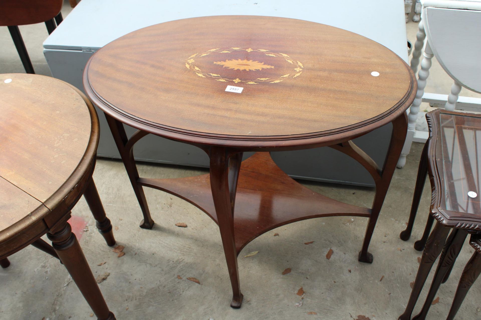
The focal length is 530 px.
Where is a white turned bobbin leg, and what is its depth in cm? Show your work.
Pixel: (416, 103)
Endpoints: (401, 167), (428, 42)
Apparent size = √((428 − 401)² + (167 − 42)²) = 128 px
Actual size ≈ 48.3 cm
Distance = focal length × actual size / apparent size = 530 × 48.3 / 128 = 200.0 cm
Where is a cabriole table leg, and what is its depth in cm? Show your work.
Pixel: (226, 211)
Endpoints: (219, 148), (236, 306)
Apparent size = √((236 − 219)² + (306 − 148)²) = 159 px
Actual size ≈ 41.7 cm
Distance = focal length × actual size / apparent size = 530 × 41.7 / 159 = 139.0 cm
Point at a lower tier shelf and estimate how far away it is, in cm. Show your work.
Pixel: (258, 198)
Endpoints: (137, 181), (370, 211)
Apparent size = √((370 − 137)² + (211 − 181)²) = 235 px
Actual size ≈ 76.8 cm
Distance = focal length × actual size / apparent size = 530 × 76.8 / 235 = 173.2 cm
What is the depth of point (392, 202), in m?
2.024
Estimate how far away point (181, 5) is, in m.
2.120
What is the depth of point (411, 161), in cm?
222.0
